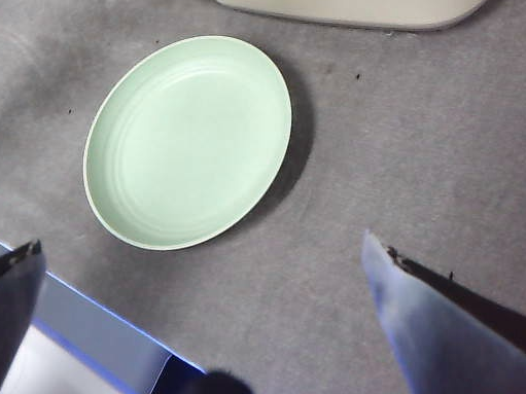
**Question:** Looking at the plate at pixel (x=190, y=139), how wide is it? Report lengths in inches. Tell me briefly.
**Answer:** My estimate is 7.7 inches.

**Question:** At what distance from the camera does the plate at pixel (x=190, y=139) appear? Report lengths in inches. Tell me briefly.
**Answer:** The depth is 16.1 inches.

